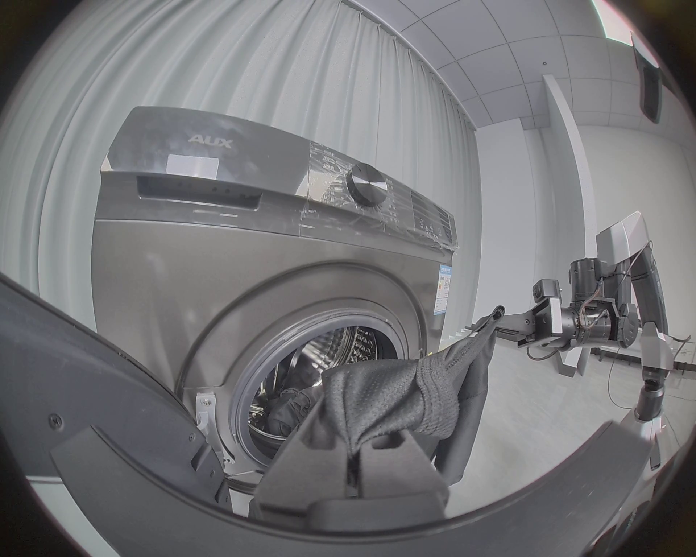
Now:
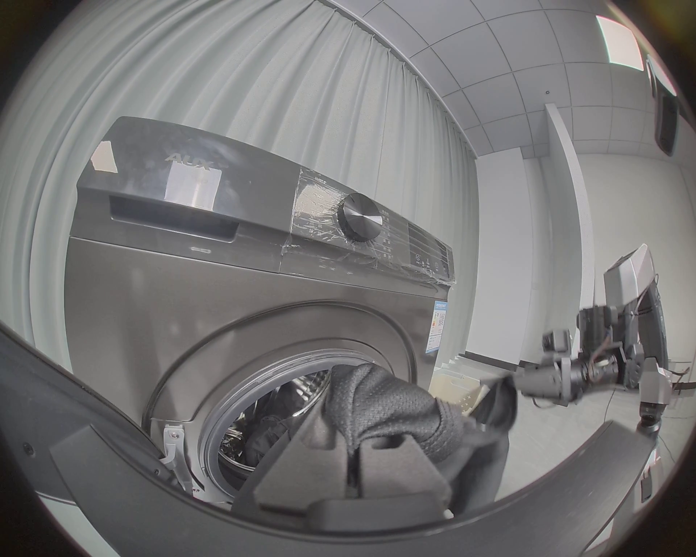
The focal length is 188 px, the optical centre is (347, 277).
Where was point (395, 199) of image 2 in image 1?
[395, 172]
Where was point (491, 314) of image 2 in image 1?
[495, 285]
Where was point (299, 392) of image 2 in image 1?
[314, 365]
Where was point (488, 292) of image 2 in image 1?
[492, 263]
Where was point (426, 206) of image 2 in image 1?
[427, 179]
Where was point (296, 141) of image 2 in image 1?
[294, 116]
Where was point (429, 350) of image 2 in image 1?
[436, 313]
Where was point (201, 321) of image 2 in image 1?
[230, 285]
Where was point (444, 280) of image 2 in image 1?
[448, 244]
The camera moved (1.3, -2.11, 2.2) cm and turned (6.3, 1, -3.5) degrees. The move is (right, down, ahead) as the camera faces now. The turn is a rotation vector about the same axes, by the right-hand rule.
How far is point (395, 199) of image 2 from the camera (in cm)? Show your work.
Match in image 1: (395, 172)
Lens distortion: too large to triangulate
Depth ≈ 110.1 cm
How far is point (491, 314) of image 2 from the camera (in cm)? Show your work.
Match in image 1: (495, 285)
Lens distortion: too large to triangulate
Depth ≈ 194.2 cm
